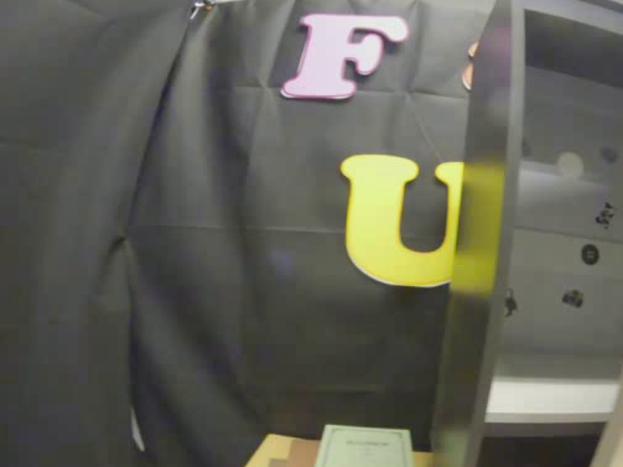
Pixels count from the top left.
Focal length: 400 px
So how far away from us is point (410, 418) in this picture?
81.3 cm

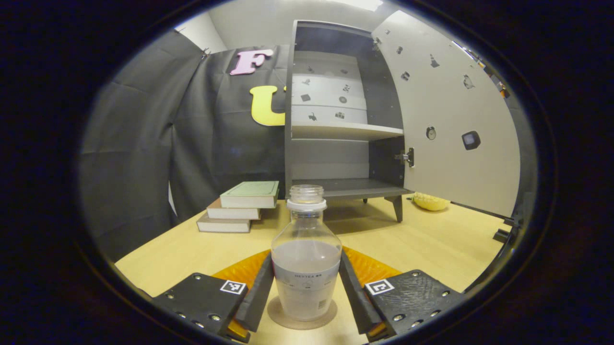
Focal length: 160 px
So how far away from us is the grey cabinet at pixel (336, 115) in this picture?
66.3 cm

